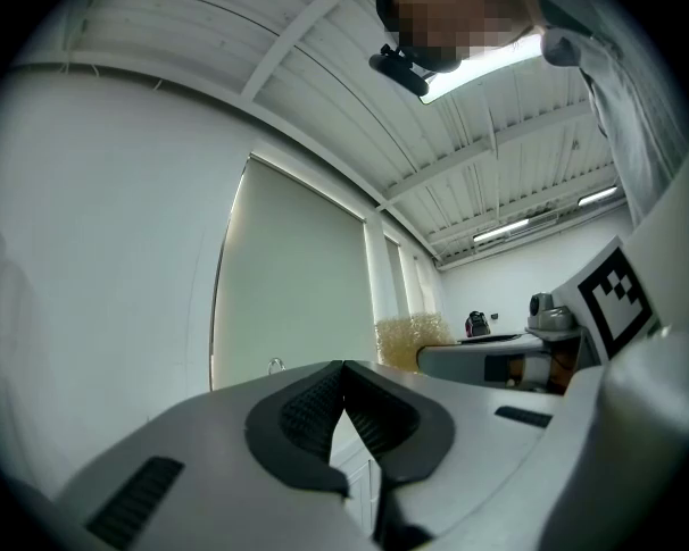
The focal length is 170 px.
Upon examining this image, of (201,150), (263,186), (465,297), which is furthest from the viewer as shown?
(465,297)

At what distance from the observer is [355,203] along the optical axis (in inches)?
74.33

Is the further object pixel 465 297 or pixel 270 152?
pixel 465 297

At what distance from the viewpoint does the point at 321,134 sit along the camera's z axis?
4.407 feet

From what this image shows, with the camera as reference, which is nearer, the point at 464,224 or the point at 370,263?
the point at 370,263

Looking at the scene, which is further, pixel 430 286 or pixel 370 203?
pixel 430 286

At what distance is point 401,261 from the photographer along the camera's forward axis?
2721 millimetres

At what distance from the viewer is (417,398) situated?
0.060 meters

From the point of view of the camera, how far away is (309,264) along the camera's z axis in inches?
52.15

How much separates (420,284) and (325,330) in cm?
215.2

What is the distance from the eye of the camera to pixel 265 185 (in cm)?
118.9

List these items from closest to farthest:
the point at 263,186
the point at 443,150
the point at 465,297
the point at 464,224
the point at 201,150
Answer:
1. the point at 201,150
2. the point at 263,186
3. the point at 443,150
4. the point at 464,224
5. the point at 465,297

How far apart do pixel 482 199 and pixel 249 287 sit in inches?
131.51

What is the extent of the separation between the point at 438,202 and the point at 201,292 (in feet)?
9.651

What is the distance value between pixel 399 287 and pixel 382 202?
1203mm

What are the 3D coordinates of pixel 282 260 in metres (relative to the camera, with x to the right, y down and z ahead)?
(-0.429, -0.104, 1.143)

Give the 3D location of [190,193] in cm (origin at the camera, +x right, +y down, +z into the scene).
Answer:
(-80.1, -43.4, 66.2)

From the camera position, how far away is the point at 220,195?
79.2 cm

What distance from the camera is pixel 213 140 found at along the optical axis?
79.1cm

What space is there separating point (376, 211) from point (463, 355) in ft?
7.404

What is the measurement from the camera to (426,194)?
2194 mm

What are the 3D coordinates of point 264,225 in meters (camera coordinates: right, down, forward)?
(-0.557, -0.352, 1.105)

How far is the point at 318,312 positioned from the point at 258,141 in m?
1.432
